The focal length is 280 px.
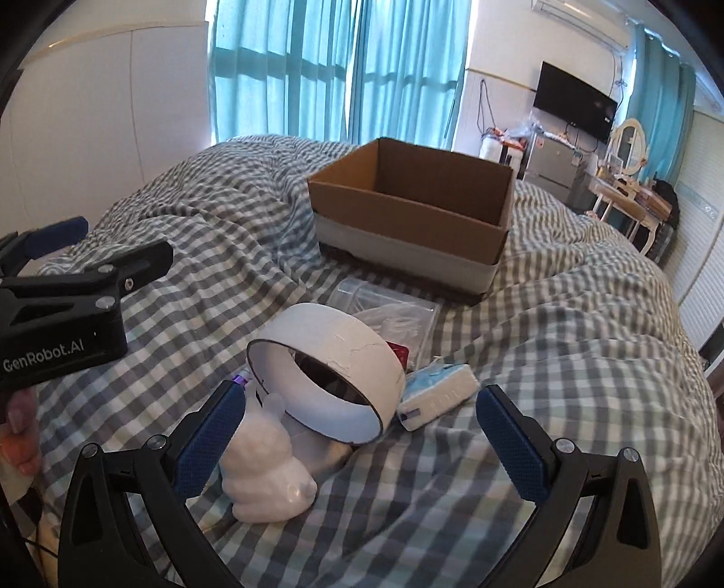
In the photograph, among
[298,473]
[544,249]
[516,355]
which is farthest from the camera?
[544,249]

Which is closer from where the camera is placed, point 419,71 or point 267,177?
point 267,177

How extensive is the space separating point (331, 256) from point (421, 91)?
2.256m

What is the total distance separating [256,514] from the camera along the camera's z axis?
114mm

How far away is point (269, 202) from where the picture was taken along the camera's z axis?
404 mm

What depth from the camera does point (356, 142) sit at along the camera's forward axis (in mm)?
2158

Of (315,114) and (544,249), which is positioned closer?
(544,249)

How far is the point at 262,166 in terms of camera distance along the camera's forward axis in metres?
0.498

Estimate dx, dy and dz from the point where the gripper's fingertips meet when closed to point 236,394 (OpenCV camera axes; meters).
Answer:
(-0.048, -0.002, -0.035)

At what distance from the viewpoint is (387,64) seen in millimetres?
1653

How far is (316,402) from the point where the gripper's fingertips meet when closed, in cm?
6.8

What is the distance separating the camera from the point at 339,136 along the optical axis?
2018 millimetres

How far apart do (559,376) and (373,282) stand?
23.0cm

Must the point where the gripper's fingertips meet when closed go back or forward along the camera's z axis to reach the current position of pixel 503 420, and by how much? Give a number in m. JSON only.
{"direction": "back", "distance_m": 0.049}

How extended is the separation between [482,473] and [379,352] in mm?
80

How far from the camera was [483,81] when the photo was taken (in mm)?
1478

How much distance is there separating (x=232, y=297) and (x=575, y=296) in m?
0.356

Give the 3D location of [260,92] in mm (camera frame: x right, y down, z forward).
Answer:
(-490, -1016, 991)

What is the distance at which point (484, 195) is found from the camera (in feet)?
1.209

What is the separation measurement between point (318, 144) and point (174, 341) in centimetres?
72.3

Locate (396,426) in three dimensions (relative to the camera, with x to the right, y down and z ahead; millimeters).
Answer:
(21, 75, 159)

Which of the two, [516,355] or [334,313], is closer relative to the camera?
[334,313]

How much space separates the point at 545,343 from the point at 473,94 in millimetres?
2289

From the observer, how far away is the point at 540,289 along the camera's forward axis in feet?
0.878

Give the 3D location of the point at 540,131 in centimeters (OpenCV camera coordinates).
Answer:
(124.8, -120.7, 138.5)

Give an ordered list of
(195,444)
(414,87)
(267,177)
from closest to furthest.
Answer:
(195,444), (267,177), (414,87)

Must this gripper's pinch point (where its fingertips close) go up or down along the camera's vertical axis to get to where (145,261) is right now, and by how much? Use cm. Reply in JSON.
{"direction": "up", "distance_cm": 5.8}
